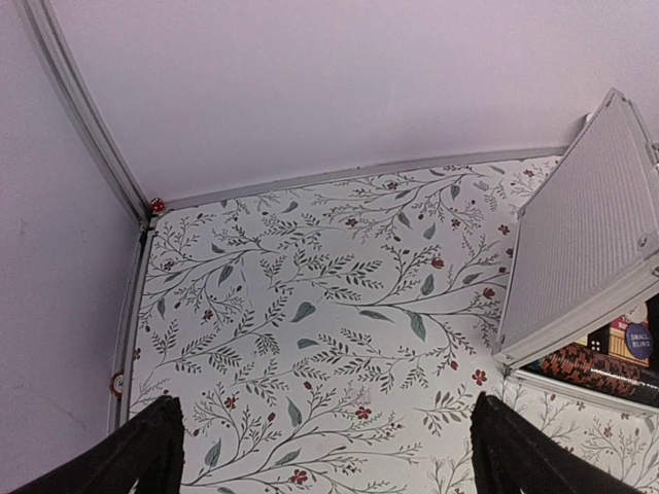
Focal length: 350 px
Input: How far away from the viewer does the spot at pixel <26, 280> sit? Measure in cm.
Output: 27.9 cm
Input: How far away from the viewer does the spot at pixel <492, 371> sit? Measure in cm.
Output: 32.9 cm
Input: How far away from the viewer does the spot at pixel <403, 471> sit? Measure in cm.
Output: 27.9 cm
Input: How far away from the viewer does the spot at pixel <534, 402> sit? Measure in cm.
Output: 30.0 cm
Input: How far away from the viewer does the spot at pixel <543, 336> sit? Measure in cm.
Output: 24.2 cm
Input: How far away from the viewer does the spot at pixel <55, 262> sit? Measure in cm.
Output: 33.3 cm
